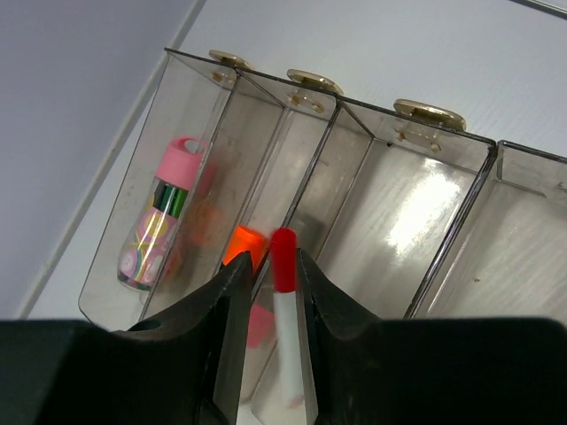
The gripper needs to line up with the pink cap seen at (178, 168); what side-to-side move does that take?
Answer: 8.0 centimeters to the left, roughly.
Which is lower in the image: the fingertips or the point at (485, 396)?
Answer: In the image, the point at (485, 396) appears lower than the fingertips.
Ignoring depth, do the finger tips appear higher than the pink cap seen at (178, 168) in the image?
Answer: No.
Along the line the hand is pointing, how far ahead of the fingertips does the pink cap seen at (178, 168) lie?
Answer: The pink cap seen at (178, 168) is 12.8 centimeters ahead.
